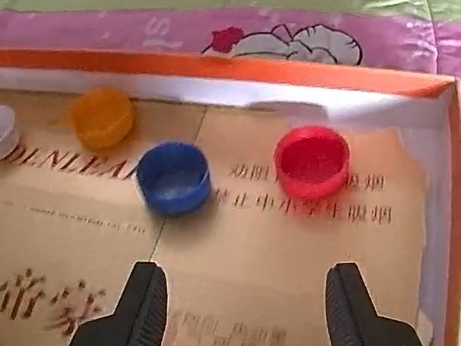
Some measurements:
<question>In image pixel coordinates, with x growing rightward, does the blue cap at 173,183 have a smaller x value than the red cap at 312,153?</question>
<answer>yes</answer>
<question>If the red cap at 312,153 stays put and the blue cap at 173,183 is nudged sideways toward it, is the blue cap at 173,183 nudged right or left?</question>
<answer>right</answer>
